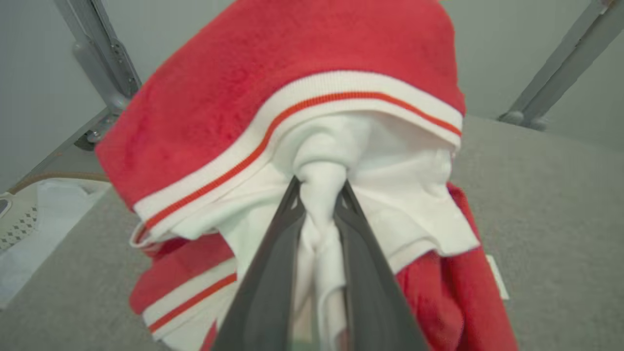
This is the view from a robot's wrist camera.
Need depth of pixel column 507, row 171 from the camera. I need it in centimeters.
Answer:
Approx. 21.7 centimeters.
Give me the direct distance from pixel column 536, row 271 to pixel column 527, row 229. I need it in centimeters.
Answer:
Approx. 3.4 centimeters.
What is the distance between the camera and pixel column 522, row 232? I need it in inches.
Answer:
Approx. 6.8 inches.
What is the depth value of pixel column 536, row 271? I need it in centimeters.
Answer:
Approx. 15.2 centimeters.
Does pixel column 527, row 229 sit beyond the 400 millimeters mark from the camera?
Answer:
No.
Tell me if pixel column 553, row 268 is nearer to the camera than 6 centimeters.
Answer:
No.
